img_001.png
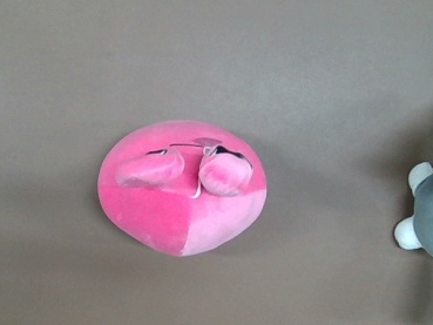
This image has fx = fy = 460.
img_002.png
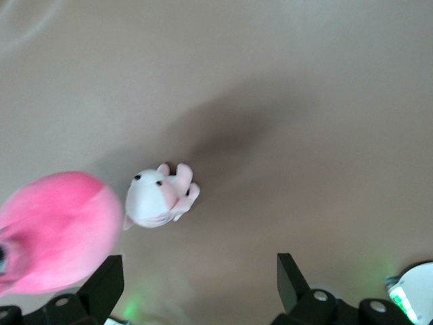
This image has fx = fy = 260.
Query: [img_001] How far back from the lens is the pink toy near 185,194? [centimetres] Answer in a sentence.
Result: By my estimate, the pink toy near 185,194 is 43.5 cm from the camera.
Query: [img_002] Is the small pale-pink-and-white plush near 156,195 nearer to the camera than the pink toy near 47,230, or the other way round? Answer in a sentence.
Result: Looking at the pink toy near 47,230 and the small pale-pink-and-white plush near 156,195, what sits nearer the lens is the pink toy.
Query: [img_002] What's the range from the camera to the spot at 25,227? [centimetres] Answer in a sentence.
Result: The distance between the camera and the spot at 25,227 comes out to 32.2 cm.
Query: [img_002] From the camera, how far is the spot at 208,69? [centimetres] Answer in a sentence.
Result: The spot at 208,69 appears at a camera distance of 51.3 cm.
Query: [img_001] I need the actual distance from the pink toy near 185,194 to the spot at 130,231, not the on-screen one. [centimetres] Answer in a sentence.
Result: Going straight from the pink toy near 185,194 to the spot at 130,231 covers 9.7 cm.
